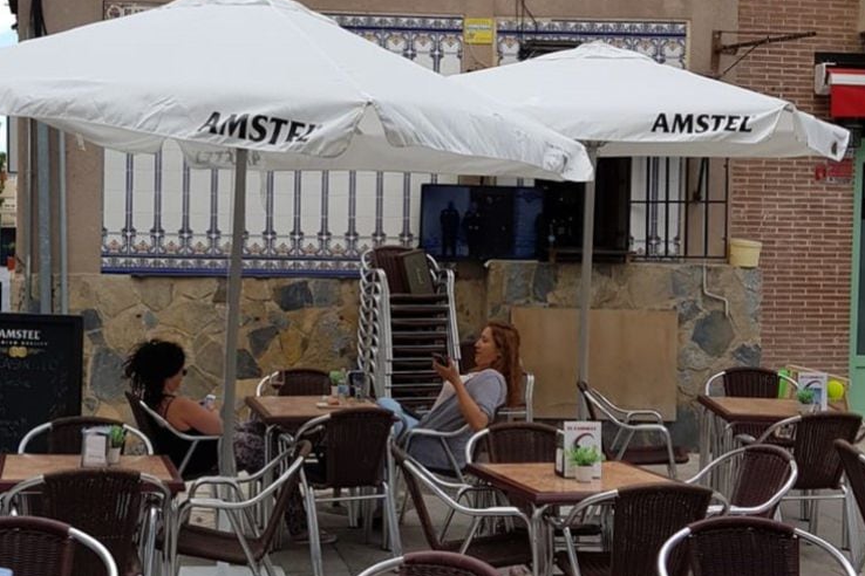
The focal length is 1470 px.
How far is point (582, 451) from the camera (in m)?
6.36
